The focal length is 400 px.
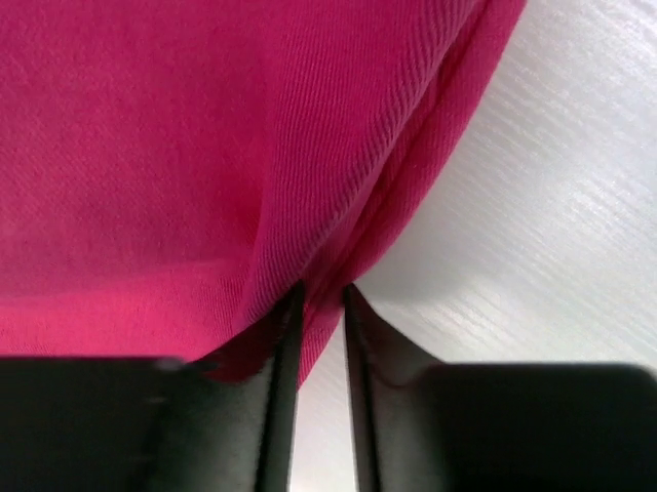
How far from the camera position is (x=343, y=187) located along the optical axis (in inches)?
4.58

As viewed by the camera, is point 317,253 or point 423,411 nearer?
point 423,411

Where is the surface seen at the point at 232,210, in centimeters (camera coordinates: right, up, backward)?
(-3.3, 1.2, -13.6)

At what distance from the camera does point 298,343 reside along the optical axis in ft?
0.299

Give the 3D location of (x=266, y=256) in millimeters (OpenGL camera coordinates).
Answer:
(-20, -4, -128)

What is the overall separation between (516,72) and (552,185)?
0.033 meters

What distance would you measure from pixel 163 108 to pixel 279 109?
1.55 inches

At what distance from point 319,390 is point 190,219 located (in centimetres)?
9.0

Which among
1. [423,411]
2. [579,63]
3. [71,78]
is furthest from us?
[71,78]

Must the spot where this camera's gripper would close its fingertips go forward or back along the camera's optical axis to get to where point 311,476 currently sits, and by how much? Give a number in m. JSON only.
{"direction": "forward", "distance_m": 0.052}

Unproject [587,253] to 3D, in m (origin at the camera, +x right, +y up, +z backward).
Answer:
(0.077, -0.002, -0.119)

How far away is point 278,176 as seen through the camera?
12.0 centimetres

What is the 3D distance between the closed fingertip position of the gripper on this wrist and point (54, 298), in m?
0.104

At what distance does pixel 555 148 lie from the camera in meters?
0.109

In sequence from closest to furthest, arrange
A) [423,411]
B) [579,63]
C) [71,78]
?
[423,411] → [579,63] → [71,78]

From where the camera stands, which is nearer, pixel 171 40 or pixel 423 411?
pixel 423 411

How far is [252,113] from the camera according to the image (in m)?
0.123

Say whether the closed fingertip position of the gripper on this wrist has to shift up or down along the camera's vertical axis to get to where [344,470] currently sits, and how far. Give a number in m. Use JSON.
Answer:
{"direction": "down", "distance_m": 0.023}

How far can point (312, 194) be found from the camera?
0.117 metres

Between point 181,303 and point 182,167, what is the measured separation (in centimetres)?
5.2

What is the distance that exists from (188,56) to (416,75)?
68 mm

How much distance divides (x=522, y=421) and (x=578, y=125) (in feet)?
0.328

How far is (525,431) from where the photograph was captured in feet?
0.101

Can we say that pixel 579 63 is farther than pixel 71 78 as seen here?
No

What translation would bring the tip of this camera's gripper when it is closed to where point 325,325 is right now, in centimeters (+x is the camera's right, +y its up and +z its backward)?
(0.1, -1.1, 0.2)

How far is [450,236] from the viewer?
0.130 m

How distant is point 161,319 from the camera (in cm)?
15.5
